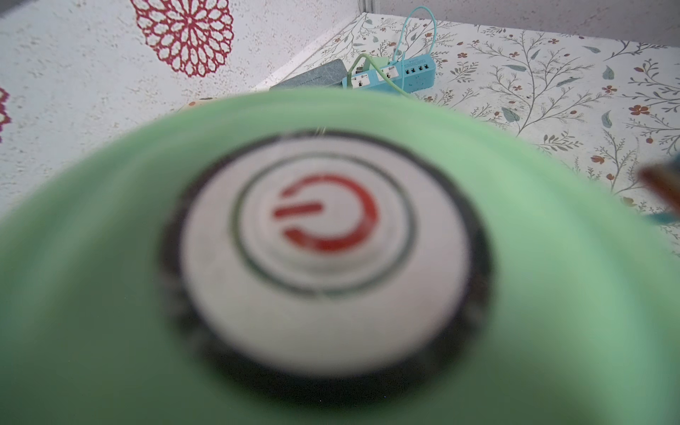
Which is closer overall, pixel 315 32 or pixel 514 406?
pixel 514 406

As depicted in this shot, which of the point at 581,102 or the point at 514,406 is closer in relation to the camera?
the point at 514,406

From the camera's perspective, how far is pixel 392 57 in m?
0.467

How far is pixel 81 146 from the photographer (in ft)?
1.259

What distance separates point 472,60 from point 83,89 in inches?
24.59

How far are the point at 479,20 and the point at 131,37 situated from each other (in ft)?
2.015

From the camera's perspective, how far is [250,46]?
50.1 cm

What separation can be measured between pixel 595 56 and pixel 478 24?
192 mm

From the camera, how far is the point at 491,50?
0.406m

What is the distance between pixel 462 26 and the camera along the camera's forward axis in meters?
0.460

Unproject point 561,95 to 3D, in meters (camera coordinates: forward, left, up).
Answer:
(0.327, -0.329, 0.149)

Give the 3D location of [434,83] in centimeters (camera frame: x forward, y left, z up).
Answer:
(40.3, -18.9, 20.2)

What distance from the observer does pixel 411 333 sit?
13.0 cm

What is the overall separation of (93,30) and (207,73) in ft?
0.535

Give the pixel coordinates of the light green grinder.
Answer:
(110, 295)

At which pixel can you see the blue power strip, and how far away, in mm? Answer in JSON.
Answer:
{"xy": [391, 73], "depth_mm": 404}

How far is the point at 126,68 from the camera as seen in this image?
15.07 inches

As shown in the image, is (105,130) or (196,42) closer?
(105,130)

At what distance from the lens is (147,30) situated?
14.98 inches
